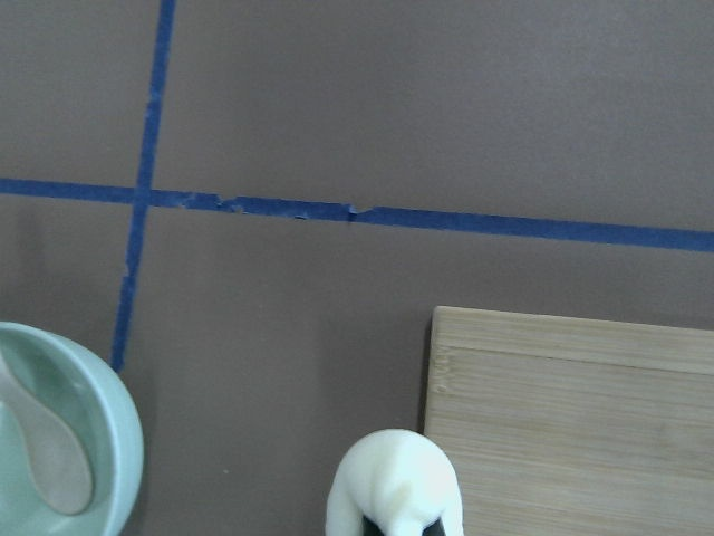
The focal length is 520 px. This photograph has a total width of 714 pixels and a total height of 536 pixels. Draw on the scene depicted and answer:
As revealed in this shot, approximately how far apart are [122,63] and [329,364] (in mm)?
226

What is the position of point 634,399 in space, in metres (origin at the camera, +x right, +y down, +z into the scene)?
(0.127, 0.061, 0.238)

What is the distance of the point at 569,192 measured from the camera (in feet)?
0.883

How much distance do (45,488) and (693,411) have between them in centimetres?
33.7

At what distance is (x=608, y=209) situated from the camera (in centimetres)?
26.5

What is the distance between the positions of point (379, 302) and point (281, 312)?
0.055m

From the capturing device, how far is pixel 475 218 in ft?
0.904

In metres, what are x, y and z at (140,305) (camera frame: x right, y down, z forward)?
(-0.128, 0.023, 0.301)

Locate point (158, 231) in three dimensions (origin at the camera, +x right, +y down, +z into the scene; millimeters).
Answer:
(-118, -20, 304)

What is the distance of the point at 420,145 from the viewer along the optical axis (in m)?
0.284

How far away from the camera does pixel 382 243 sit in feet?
0.926

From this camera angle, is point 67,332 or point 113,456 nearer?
point 113,456

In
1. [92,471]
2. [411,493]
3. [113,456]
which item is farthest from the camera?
[92,471]

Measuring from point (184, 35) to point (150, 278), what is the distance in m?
0.150

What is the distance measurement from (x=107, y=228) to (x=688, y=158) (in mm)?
324

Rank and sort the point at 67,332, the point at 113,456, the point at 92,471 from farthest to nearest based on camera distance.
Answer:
the point at 67,332 > the point at 92,471 > the point at 113,456

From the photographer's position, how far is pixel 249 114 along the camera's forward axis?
0.303 meters

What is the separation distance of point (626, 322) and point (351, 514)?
0.178m

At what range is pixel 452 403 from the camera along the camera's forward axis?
250 millimetres

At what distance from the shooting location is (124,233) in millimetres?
308

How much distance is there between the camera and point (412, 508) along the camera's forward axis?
5.48 inches

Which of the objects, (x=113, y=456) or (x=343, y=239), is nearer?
(x=113, y=456)

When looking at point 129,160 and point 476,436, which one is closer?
point 476,436
